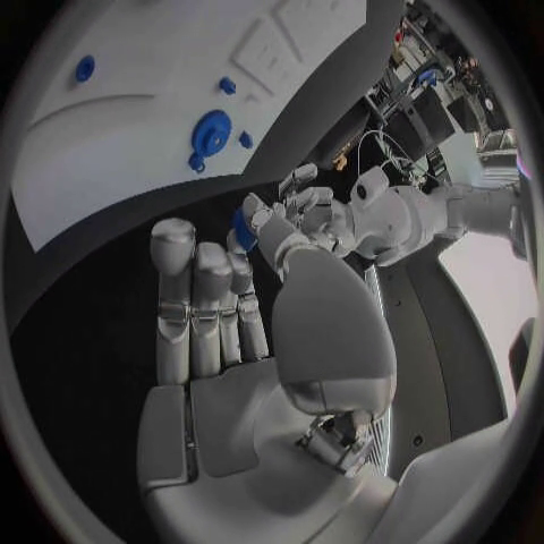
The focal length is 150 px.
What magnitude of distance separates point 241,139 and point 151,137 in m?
0.156

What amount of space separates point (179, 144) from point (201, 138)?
0.095ft

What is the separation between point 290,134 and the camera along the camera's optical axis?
36.0 centimetres

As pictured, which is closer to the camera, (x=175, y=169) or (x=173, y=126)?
(x=173, y=126)

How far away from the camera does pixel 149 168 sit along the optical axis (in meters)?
0.139

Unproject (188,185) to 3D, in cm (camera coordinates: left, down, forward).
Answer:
(14.4, -12.5, 23.9)

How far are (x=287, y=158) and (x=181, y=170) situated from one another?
1.364 feet

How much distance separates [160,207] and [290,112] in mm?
314

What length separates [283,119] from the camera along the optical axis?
0.279m

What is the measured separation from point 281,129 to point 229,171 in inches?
6.19

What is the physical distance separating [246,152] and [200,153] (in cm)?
13.5

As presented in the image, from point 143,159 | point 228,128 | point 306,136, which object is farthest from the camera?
point 306,136

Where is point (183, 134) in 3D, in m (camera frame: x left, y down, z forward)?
(0.105, -0.136, 0.143)

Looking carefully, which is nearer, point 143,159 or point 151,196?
point 143,159

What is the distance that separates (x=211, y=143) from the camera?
169 millimetres

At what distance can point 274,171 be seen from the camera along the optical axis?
20.47 inches

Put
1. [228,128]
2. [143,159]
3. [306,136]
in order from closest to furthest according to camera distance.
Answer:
[143,159] < [228,128] < [306,136]

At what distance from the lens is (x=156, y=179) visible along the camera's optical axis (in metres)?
0.163

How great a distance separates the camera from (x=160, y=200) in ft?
0.674

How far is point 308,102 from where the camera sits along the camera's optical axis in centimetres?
27.0

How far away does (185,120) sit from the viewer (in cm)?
13.0

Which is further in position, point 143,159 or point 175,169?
point 175,169

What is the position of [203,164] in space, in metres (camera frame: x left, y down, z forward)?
(0.095, -0.126, 0.193)
